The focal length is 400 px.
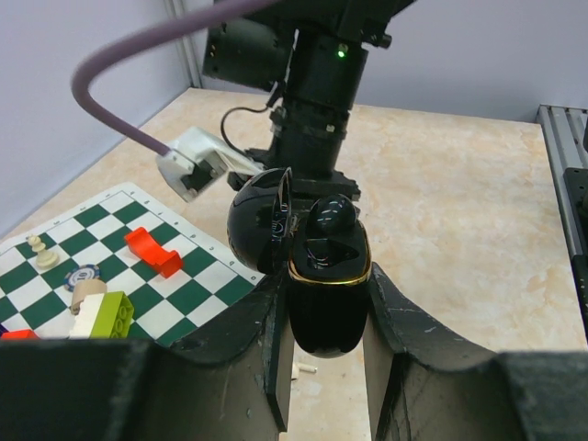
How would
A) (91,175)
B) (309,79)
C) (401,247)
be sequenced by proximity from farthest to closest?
(91,175), (401,247), (309,79)

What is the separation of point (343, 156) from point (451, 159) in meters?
0.171

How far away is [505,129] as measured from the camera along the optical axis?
0.662 m

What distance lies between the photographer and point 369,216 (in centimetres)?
52.3

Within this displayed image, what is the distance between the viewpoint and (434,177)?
57.4 cm

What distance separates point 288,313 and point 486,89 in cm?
76.6

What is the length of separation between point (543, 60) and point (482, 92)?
111 millimetres

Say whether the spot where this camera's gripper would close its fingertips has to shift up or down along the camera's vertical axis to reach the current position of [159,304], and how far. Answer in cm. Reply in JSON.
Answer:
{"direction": "down", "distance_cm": 7.2}

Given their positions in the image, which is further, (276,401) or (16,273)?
(16,273)

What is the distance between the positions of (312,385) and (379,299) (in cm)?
28.9

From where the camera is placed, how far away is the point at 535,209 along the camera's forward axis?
0.507m

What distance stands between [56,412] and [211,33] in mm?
271

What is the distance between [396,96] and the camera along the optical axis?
79.4cm

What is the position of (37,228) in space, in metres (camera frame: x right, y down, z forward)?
(-0.345, 0.011, 0.561)

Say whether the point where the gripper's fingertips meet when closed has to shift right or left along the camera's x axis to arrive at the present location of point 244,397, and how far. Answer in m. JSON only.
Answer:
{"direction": "left", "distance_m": 0.020}

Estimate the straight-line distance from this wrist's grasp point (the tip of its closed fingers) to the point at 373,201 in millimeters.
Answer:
412

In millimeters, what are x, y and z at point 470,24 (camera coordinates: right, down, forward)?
(307, -341, 662)

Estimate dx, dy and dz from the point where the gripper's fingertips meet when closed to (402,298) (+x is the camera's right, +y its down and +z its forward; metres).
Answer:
(0.016, 0.001, -0.045)

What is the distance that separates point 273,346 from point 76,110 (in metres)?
0.706

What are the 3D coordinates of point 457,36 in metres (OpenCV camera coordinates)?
(0.293, -0.329, 0.682)

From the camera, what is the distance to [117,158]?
68.3 centimetres

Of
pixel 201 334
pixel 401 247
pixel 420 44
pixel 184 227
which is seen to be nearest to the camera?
pixel 201 334

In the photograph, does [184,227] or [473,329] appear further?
[184,227]

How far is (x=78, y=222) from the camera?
56.2 cm

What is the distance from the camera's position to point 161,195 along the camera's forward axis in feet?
1.953

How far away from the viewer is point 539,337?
371mm

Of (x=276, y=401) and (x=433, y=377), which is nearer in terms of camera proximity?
(x=433, y=377)
